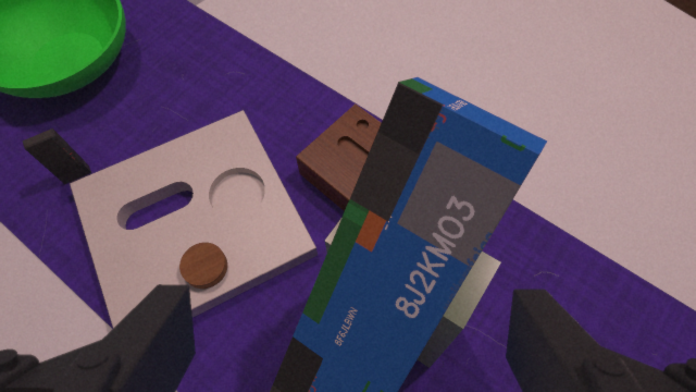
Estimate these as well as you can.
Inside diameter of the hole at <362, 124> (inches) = 0.4
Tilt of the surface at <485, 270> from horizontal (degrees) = 0
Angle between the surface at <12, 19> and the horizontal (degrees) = 54
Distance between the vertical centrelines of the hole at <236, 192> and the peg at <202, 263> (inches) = 2.3
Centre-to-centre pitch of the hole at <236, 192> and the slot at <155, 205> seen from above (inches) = 2.3
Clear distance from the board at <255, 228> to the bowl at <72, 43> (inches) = 3.0
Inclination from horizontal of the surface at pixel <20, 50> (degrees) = 34
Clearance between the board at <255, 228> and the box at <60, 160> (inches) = 0.5
